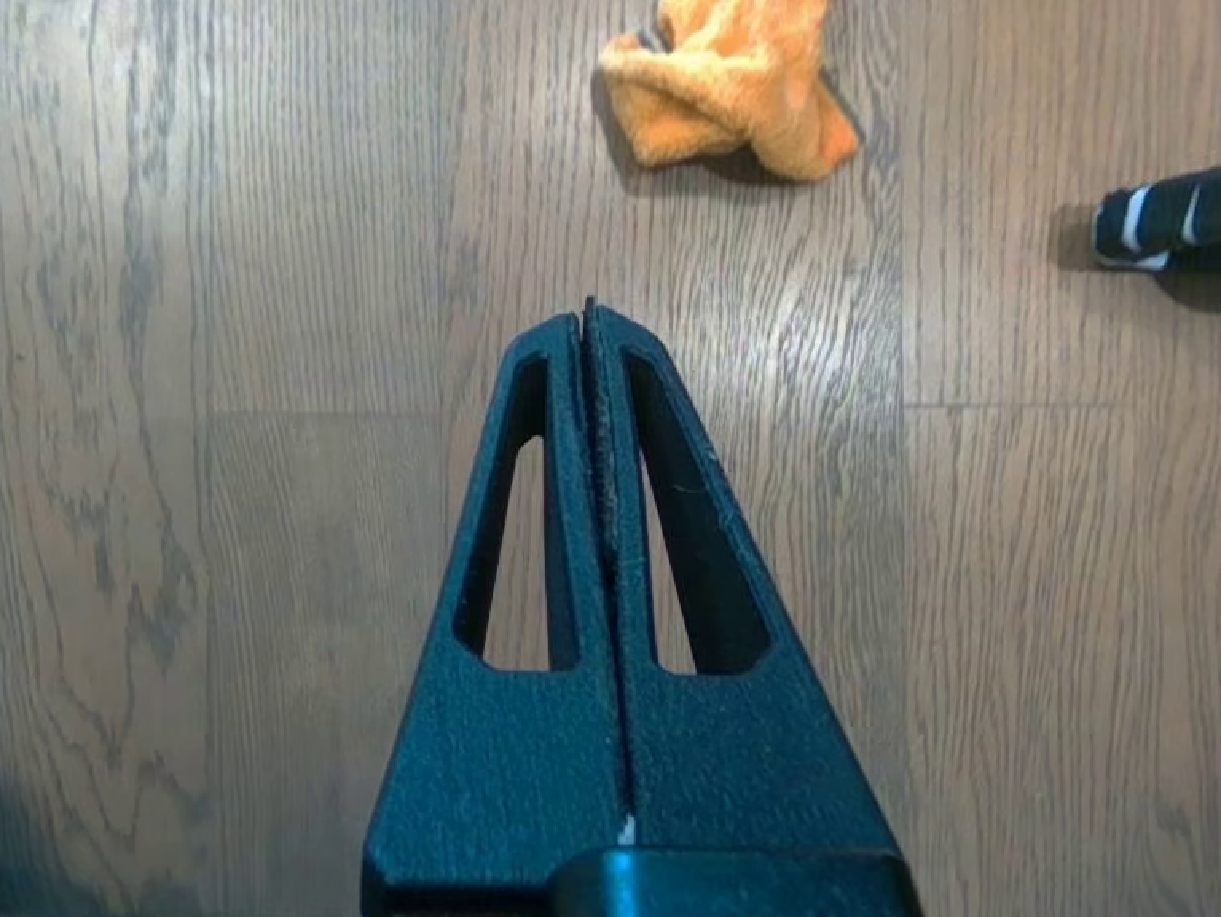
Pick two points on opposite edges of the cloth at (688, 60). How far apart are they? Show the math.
Real size ≈ 11.3 cm
Edges: (598, 67), (824, 51)
Apparent size = √((824 − 598)² + (67 − 51)²) = 227 px
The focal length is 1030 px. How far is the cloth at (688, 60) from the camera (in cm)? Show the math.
Depth = focal length × real size / apparent size = 1030 × 11.3 / 227 = 51.3 cm
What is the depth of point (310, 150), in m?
0.565
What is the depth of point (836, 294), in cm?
55.5
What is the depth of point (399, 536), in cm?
55.6
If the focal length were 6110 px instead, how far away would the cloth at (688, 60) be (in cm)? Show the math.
Depth = focal length × real size / apparent size = 6110 × 11.3 / 227 = 304.2 cm
